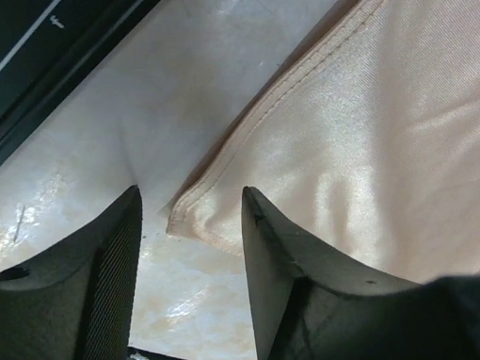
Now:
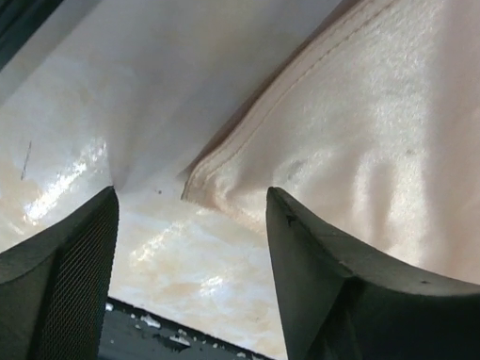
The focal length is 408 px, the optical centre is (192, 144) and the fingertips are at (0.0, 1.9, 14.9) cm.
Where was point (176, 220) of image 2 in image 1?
[160, 261]
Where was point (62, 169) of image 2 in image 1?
[54, 227]
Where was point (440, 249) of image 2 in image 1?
[391, 250]
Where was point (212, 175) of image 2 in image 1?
[191, 208]
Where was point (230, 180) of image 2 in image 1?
[208, 210]
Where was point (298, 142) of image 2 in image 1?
[265, 170]
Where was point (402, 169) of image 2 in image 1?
[354, 184]
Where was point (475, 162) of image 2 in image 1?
[412, 171]
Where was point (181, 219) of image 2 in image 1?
[164, 258]
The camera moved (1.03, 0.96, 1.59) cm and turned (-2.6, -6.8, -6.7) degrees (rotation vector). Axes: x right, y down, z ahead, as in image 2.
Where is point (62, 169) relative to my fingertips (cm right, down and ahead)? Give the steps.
Same point in image 1: (54, 227)
Lens distortion: small
With the camera's turn undone = (54, 227) rotated by (2.6, 6.8, 6.7) degrees = (100, 192)
Disparity in x = 100 - 62 = 38 px
Pixels from centre = 100 - 192 = -92 px
Depth = (focal length · move right - pixels from centre · move ahead) / disparity = (408 · 1.03 - (-92) · 1.59) / 38 = (420.24 - (-146.28)) / 38 = 566.52 / 38 = 14.9 cm
Right of the camera = (x - centre x) · depth / focal length = (62 - 192) · 14.9 / 408 = -4.7 cm
Down from the camera = (y - centre y) · depth / focal length = (169 - 144) · 14.9 / 408 = 0.9 cm
Offset = (right, down, depth) - fingertips = (-4.7, 0.9, 14.9) - (0.0, 1.9, 14.9) = (-4.7, -1.0, 0.0) cm
Between the fingers? maybe
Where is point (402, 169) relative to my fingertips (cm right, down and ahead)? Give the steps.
Same point in image 1: (354, 184)
Lens distortion: small
With the camera's turn undone = (354, 184) rotated by (2.6, 6.8, 6.7) degrees = (407, 190)
Disparity in y = 190 - 169 = 21 px
Pixels from centre = 190 - 144 = 46 px
Depth = (focal length · move down - pixels from centre · move ahead) / disparity = (408 · 0.96 - 46 · 1.59) / 21 = (391.68 - 73.14) / 21 = 318.54 / 21 = 15.2 cm
Right of the camera = (x - centre x) · depth / focal length = (402 - 192) · 15.2 / 408 = 7.8 cm
Down from the camera = (y - centre y) · depth / focal length = (169 - 144) · 15.2 / 408 = 0.9 cm
Offset = (right, down, depth) - fingertips = (7.8, 0.9, 15.2) - (0.0, 1.9, 14.9) = (7.8, -1.0, 0.3) cm
Between the fingers? no
